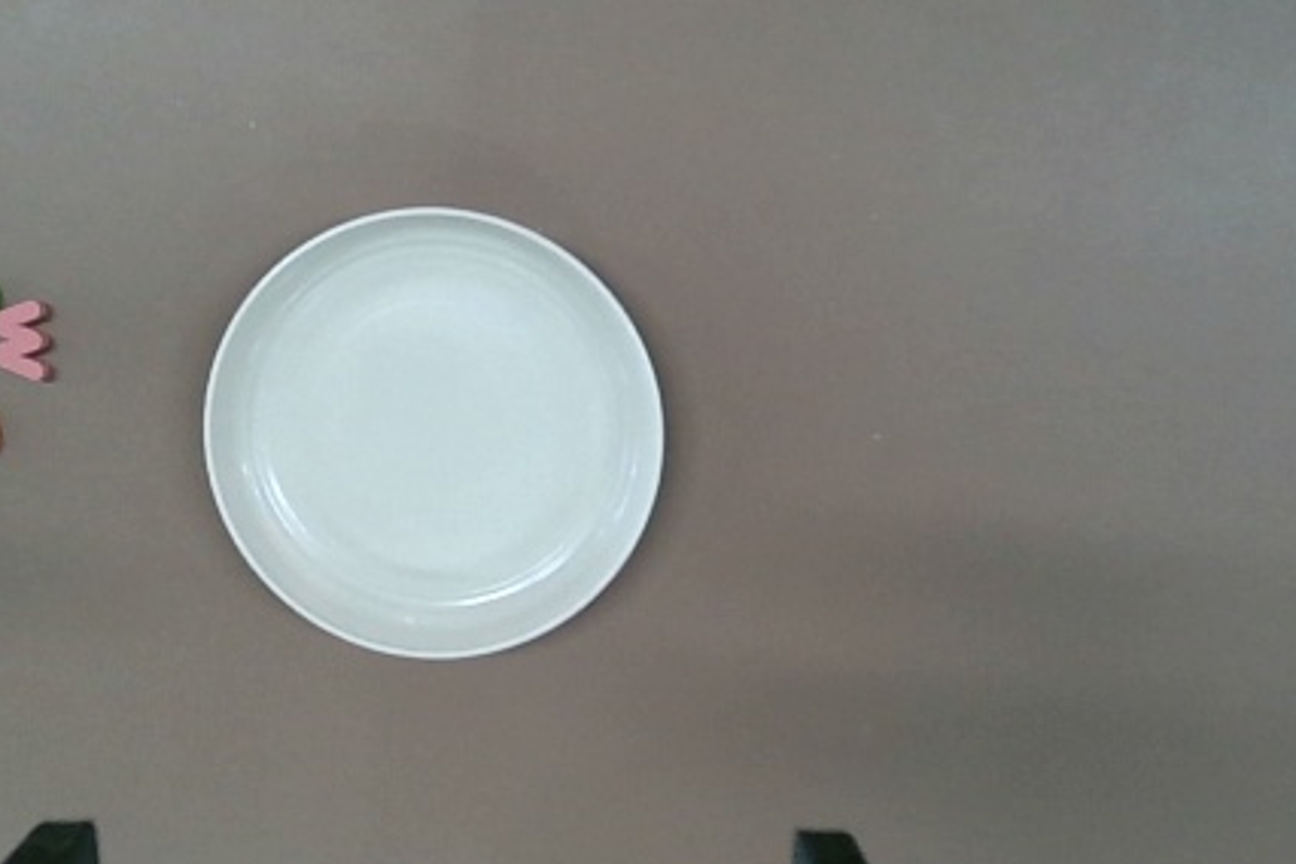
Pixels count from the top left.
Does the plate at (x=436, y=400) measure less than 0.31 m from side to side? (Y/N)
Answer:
Y
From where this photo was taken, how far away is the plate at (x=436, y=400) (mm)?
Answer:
Approx. 526 mm
